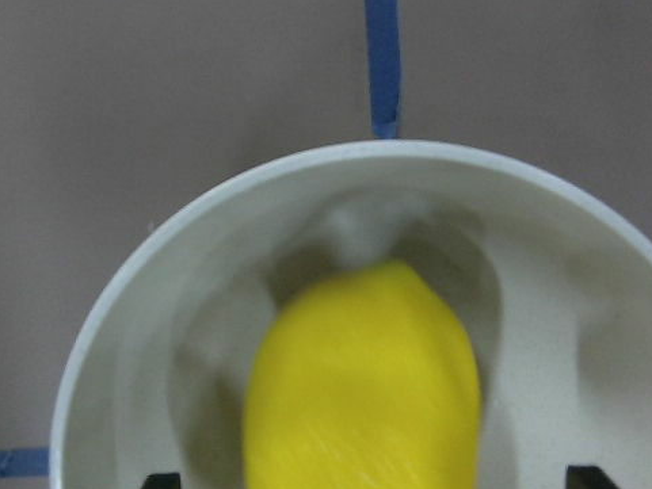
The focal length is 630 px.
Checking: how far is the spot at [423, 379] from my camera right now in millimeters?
150 mm.
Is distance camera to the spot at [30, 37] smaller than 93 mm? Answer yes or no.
No.
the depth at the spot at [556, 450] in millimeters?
198 mm.
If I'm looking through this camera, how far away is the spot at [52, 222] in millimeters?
205 mm.
